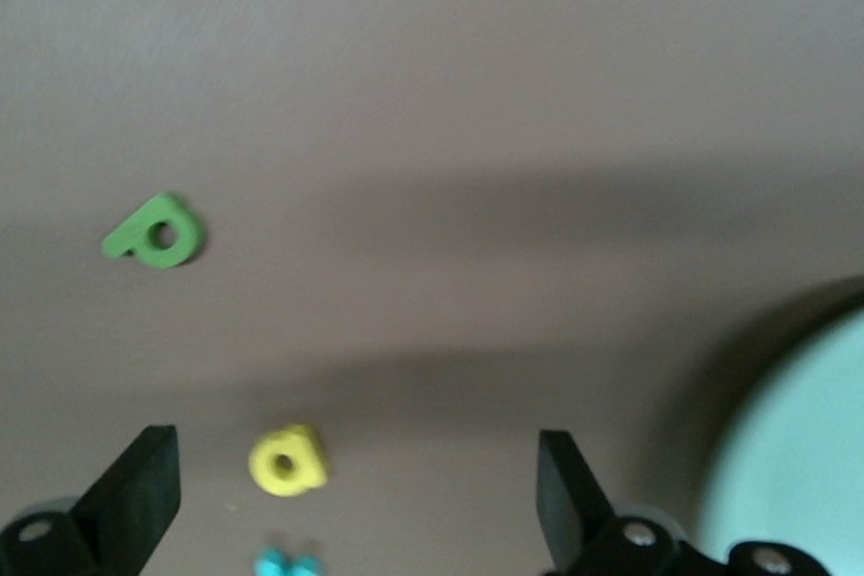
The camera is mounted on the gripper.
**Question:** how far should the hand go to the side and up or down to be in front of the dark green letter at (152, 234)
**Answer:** 81 mm to the left, 48 mm up

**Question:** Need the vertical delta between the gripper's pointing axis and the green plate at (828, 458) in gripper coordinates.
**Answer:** 39 mm down

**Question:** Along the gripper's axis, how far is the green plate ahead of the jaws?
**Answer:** 64 mm

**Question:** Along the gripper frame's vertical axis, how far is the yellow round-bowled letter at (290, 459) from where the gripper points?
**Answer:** 45 mm down

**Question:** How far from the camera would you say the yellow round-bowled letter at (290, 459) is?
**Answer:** 246 mm

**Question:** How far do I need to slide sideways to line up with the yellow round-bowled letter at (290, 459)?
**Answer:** 34 mm to the left

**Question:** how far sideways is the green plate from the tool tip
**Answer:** 175 mm to the right

